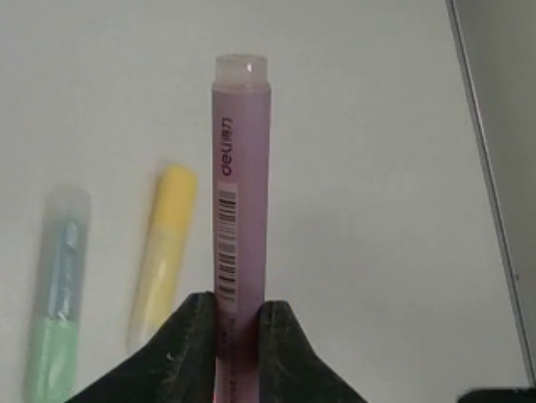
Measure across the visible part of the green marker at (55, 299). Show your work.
Physical size ~ 2.2 cm
Opposite edges: (36, 297), (80, 302)
Apparent size = sqrt((80 - 36)**2 + (302 - 297)**2) = 44 px
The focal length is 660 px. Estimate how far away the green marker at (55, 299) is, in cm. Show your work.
Distance = focal length * physical size / apparent size = 660 * 2.2 / 44 = 33.0 cm
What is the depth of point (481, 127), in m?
0.808
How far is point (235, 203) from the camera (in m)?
0.129
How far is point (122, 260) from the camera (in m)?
0.384
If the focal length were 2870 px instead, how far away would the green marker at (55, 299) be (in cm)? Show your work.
Distance = focal length * physical size / apparent size = 2870 * 2.2 / 44 = 143.5 cm
